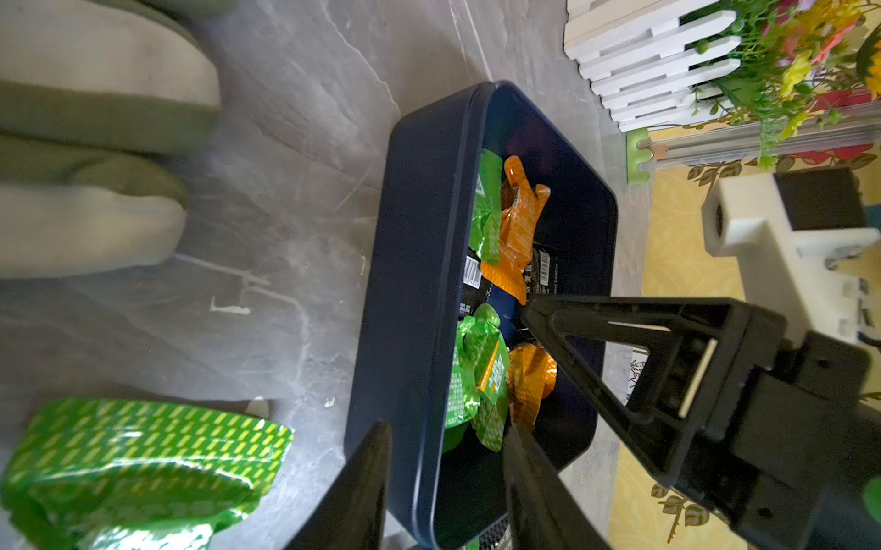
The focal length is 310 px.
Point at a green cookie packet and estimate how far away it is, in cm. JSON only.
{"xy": [484, 346], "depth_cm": 19.2}
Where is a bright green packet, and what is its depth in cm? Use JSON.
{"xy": [124, 474], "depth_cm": 9.3}
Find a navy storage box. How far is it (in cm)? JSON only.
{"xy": [469, 121], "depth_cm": 12.4}
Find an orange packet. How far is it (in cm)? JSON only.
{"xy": [518, 216], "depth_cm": 21.8}
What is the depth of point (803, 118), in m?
0.292
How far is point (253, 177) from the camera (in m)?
0.117
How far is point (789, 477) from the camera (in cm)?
9.0
